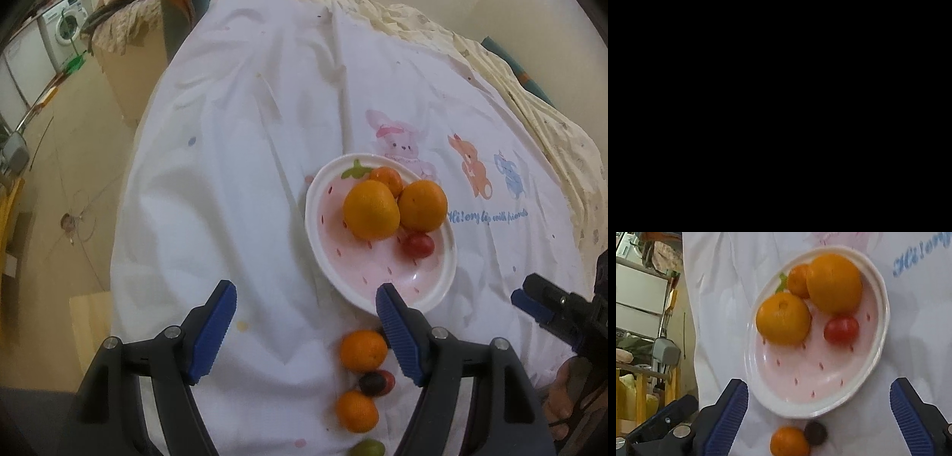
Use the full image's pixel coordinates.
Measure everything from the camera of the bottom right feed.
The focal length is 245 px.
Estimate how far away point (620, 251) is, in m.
1.919
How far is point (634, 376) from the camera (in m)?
1.641
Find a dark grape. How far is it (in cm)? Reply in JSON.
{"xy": [816, 433], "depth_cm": 22.5}
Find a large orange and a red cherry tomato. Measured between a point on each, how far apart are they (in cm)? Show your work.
Large orange: at (835, 284), depth ≈ 22.3 cm
Red cherry tomato: at (841, 330), depth ≈ 23.4 cm
Gap across the image ≈ 4.4 cm
Depth gap = 23.4 - 22.3 = 1.1 cm
Distance = sqrt(gap across the image^2 + depth gap^2) = sqrt(4.4^2 + 1.1^2) = 4.5 cm
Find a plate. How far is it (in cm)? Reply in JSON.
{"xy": [870, 369], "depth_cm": 19.8}
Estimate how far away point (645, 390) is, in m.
1.295
